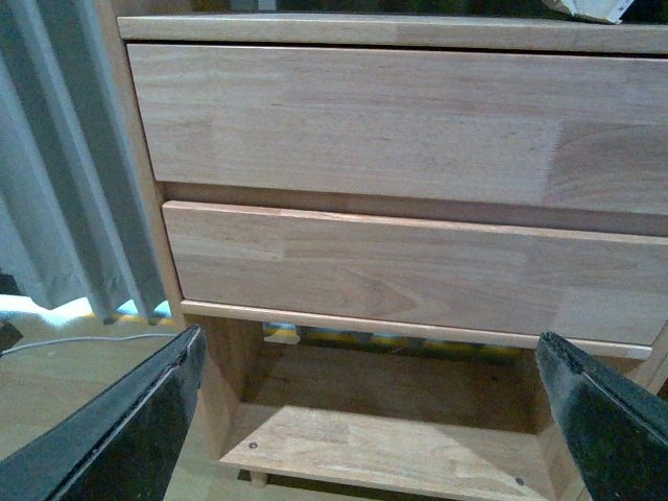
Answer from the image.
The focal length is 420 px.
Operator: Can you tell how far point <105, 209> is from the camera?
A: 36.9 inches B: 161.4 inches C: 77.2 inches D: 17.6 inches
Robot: A
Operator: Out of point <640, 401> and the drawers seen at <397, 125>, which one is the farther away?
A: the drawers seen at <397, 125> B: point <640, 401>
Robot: A
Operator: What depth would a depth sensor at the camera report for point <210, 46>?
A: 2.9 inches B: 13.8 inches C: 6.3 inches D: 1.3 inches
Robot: B
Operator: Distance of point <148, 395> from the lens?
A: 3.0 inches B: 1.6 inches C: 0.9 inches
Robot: A
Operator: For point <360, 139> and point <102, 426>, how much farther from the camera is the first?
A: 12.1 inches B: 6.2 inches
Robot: A
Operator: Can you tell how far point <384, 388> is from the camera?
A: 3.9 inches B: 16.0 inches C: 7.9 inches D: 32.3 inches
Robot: D
